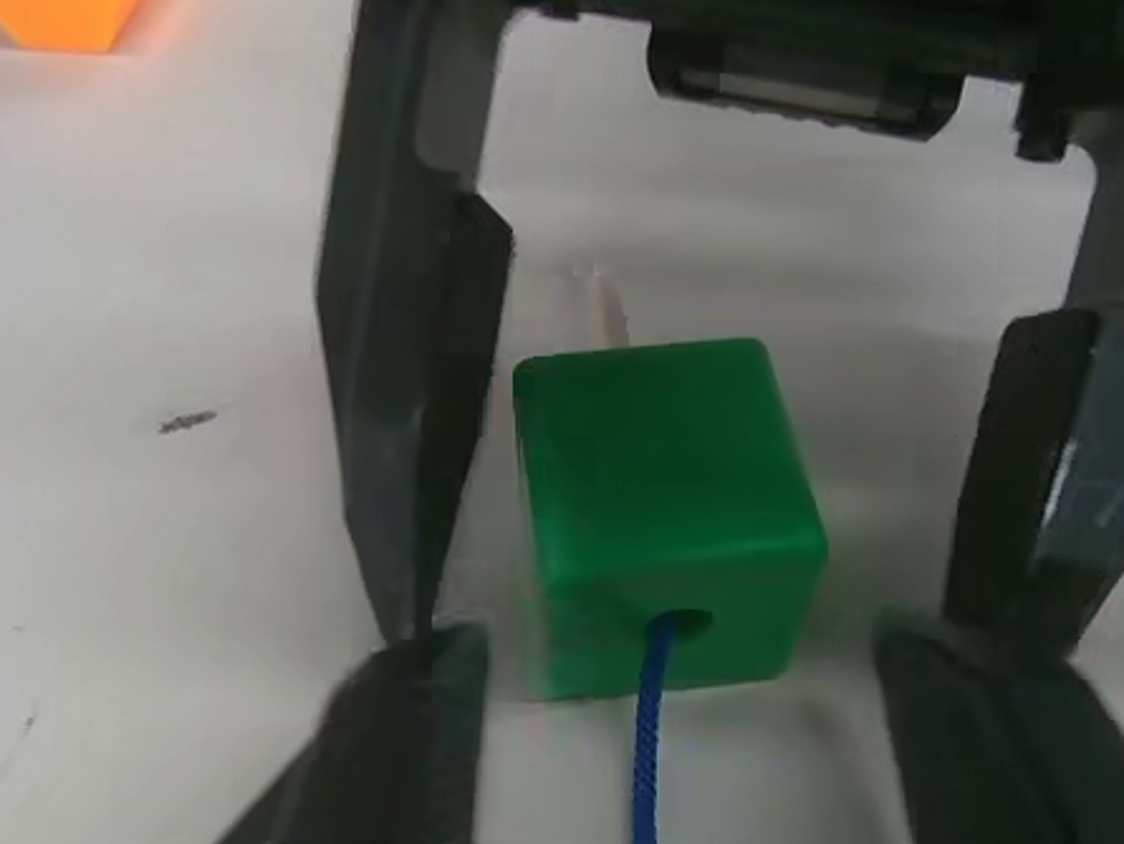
will need to grip the green block at (670, 494), how wide is it
Give it in inches. Digits only. 1.1
How far does the camera sit from the green block at (670, 494) in inches? Digits only. 3.8
